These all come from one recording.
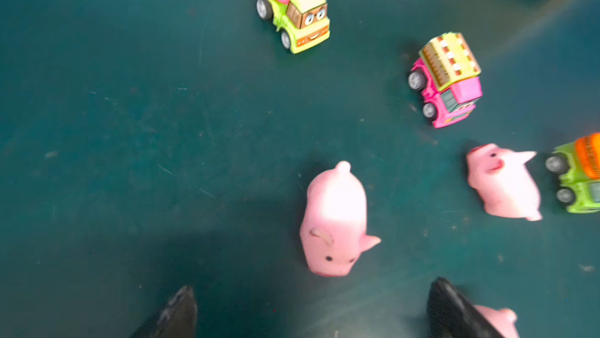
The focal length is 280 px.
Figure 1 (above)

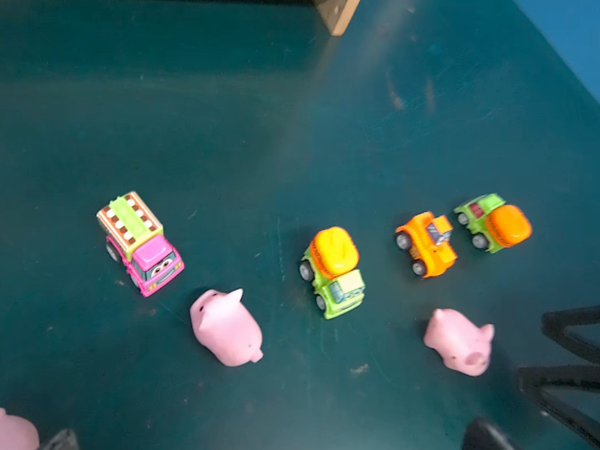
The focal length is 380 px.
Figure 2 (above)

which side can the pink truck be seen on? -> left
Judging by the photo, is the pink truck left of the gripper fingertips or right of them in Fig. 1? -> right
